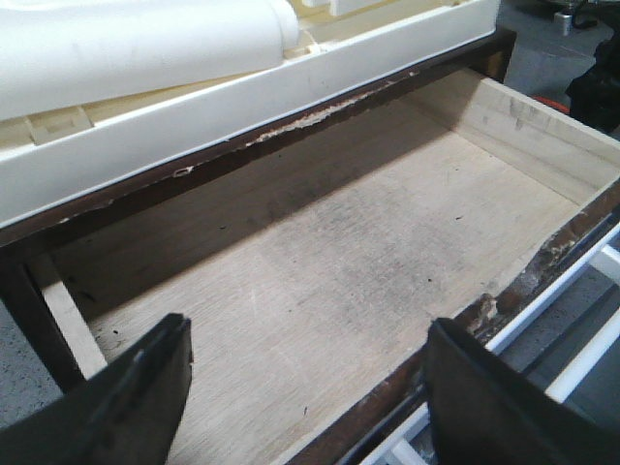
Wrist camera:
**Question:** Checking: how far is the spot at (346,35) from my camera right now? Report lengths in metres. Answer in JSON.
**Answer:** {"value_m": 0.247}

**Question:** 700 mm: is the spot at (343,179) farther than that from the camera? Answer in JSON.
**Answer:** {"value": false}

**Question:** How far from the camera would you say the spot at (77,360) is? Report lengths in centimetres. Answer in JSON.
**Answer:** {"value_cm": 18.3}

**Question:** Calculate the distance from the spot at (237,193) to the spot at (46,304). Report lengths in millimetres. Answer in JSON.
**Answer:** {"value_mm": 142}

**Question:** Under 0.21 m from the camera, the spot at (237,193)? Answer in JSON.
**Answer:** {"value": false}

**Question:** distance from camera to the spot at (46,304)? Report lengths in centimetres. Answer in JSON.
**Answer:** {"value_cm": 20.6}

